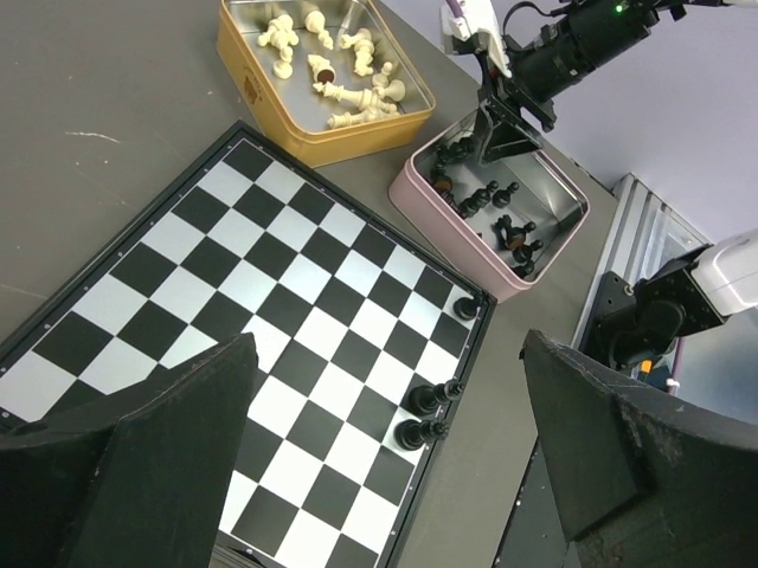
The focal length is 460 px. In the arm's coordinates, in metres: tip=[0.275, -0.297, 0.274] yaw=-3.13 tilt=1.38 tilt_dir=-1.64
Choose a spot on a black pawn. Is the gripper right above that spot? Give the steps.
Black pawn: at (411, 432)
Spot straight below the gripper: (272, 448)
Gap right in the image ≈ 0.108 m
Gap up in the image ≈ 0.019 m
Image right, in the arm's axes = (cos(yaw), sin(yaw)) = (cos(-3.13), sin(-3.13)) = (-1.000, -0.012)
Image up, in the arm's axes = (-sin(yaw), cos(yaw)) = (0.012, -1.000)
Move = gap right × image right + gap up × image up = 0.108 × (-1.000, -0.012) + 0.019 × (0.012, -1.000) = (-0.108, -0.020) m
New position = tip + move = (0.275, -0.297) + (-0.108, -0.020) = (0.167, -0.317) m
Length of the move = √((-0.108)² + (-0.020)²) = 0.110 m
Lined up (within 0.02 m)? 0.110 ≥ 0.02, so no
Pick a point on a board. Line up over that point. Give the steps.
Board: at (254, 245)
Spot straight below the gripper: (272, 448)
Gap right in the image ≈ -0.037 m
Gap up in the image ≈ 0.164 m
Image right, in the arm's axes = (cos(yaw), sin(yaw)) = (cos(-3.13), sin(-3.13)) = (-1.000, -0.012)
Image up, in the arm's axes = (-sin(yaw), cos(yaw)) = (0.012, -1.000)
Move = gap right × image right + gap up × image up = -0.037 × (-1.000, -0.012) + 0.164 × (0.012, -1.000) = (0.039, -0.164) m
New position = tip + move = (0.275, -0.297) + (0.039, -0.164) = (0.314, -0.461) m
Length of the move = √(0.039² + (-0.164)²) = 0.169 m
Lined up already (within 0.02 m)? 0.169 ≥ 0.02, so no
